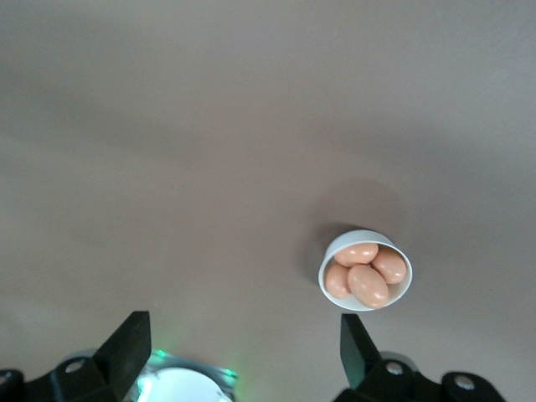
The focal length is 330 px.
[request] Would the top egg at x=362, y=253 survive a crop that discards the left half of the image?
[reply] Yes
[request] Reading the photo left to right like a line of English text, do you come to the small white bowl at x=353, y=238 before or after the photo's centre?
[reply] After
